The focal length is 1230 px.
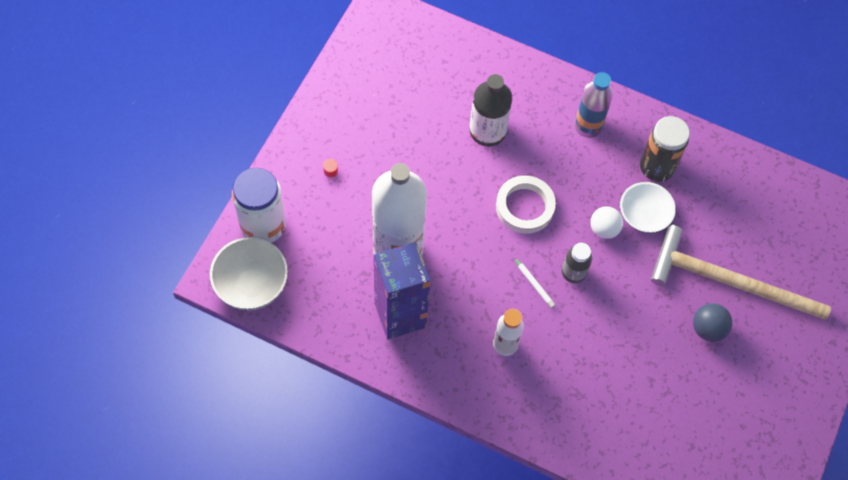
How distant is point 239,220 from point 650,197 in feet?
2.440

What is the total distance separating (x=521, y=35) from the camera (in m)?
3.497

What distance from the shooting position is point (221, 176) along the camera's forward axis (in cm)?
328.6

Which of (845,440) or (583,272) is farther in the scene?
(845,440)

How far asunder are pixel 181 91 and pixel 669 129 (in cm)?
166.7

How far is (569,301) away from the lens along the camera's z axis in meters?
2.163

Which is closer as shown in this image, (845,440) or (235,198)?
(235,198)

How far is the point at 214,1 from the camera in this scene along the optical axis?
138.36 inches

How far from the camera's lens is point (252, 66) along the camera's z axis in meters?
3.429

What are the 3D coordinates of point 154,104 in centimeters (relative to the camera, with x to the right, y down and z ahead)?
(-73.9, -37.1, 337.0)

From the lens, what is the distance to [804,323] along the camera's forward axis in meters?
2.158

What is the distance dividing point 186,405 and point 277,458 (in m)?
0.264

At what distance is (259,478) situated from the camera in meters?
2.956

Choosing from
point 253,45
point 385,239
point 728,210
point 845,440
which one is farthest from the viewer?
point 253,45

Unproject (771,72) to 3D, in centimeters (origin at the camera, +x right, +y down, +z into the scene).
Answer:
(98.1, -47.3, 347.1)

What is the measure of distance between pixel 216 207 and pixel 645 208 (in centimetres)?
138.8

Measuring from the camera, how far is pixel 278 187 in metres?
2.089
